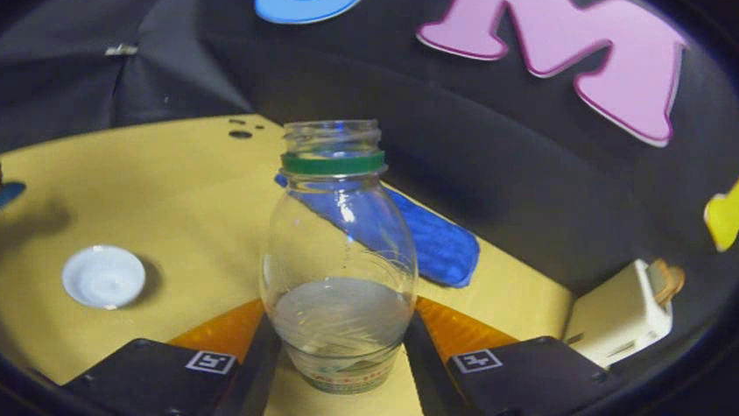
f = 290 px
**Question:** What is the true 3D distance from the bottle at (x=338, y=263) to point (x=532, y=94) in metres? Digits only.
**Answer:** 0.373

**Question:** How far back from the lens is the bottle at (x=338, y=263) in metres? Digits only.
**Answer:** 0.090

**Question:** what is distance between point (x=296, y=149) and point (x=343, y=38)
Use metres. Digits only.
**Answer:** 0.432

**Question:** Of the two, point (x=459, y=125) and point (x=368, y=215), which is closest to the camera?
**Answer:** point (x=368, y=215)

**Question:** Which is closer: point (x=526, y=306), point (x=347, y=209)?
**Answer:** point (x=347, y=209)

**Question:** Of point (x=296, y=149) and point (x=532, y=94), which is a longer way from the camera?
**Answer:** point (x=532, y=94)

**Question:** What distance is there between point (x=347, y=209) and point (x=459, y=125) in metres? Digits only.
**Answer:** 0.367

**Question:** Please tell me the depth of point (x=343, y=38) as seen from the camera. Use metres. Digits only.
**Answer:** 0.392

